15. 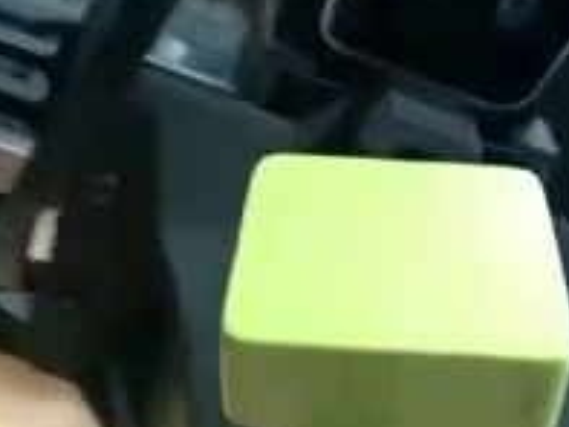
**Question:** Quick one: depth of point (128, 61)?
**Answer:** It's about 15.5cm away.

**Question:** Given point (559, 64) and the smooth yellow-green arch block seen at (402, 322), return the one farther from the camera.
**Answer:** Point (559, 64) is more distant.

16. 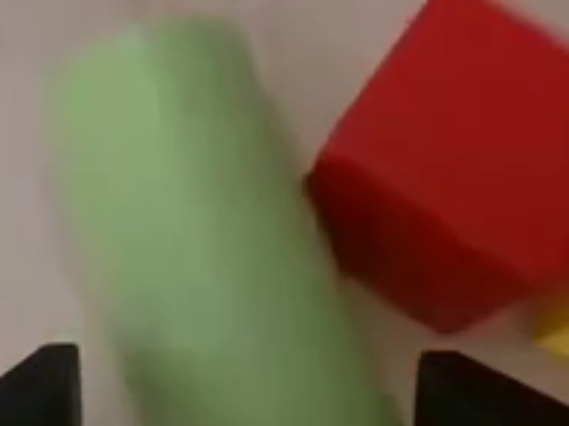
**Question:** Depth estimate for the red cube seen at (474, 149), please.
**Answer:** It's about 11.4cm away.

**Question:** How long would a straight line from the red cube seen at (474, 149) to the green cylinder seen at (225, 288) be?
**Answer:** I get 3.3cm.

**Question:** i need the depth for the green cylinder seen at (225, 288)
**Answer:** Around 10.8cm.

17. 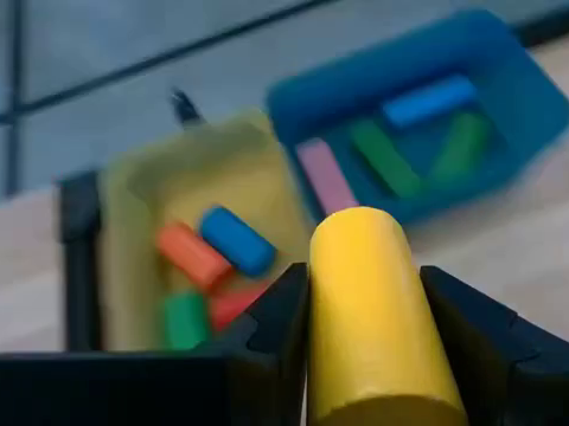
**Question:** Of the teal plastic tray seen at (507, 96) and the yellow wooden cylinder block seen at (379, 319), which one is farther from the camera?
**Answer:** The teal plastic tray, I'd say.

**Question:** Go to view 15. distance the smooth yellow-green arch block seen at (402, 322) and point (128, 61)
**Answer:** My estimate is 8.8cm.

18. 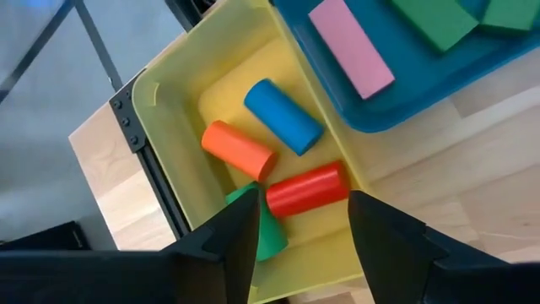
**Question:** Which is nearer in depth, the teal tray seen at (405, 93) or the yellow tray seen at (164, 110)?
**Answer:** The nearer one is the teal tray.

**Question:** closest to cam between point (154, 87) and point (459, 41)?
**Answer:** It's point (459, 41).

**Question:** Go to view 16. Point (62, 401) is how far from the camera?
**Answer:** 8.9cm.

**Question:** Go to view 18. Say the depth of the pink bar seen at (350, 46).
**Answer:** The camera is 19.1cm from the pink bar seen at (350, 46).

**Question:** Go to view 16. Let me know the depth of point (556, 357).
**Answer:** Looks like 14.2cm.

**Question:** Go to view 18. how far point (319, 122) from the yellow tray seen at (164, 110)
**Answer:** Roughly 12.8cm in a straight line.

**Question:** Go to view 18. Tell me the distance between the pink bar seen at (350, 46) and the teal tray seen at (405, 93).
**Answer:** I get 5.1cm.

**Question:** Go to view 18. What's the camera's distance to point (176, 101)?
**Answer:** 24.1cm, roughly.

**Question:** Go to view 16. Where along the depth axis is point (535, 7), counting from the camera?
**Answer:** Looks like 16.2cm.

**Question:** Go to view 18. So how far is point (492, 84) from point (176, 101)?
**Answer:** It's about 23.7cm.

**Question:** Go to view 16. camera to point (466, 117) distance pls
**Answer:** Somewhere near 11.5cm.

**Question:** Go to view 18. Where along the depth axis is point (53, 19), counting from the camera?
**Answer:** Its depth is about 157.1cm.

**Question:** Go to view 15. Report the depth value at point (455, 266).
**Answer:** About 8.7cm.

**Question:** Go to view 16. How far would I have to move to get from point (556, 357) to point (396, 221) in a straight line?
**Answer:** Around 4.1cm, point to point.

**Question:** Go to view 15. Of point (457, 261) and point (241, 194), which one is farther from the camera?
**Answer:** The more distant is point (241, 194).

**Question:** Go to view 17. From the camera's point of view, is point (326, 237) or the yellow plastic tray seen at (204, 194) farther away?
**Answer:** The yellow plastic tray seen at (204, 194).

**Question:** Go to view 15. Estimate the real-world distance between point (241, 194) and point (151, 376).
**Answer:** My estimate is 3.1cm.

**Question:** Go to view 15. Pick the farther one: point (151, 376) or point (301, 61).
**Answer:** The more distant is point (301, 61).

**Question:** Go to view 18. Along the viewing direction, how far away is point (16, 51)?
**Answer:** It's about 177.4cm away.

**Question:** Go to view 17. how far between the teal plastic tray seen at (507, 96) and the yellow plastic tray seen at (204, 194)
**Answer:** roughly 26.0cm

